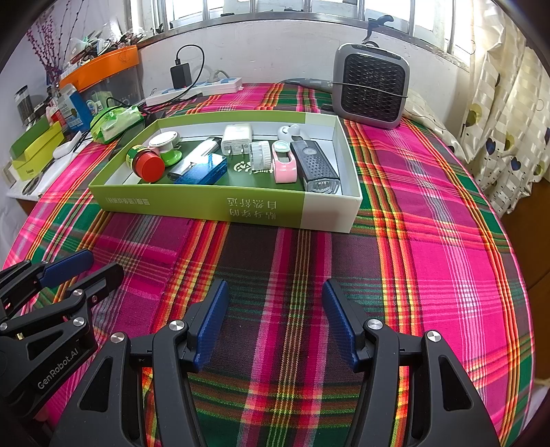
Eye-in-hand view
In the comparison between the spot at pixel column 164, row 231 and the spot at pixel column 137, row 114, the closer to the camera is the spot at pixel column 164, row 231.
The camera is separated from the spot at pixel column 145, row 339 by 66 mm.
The distance between the lens and the spot at pixel column 372, row 262 is 135 mm.
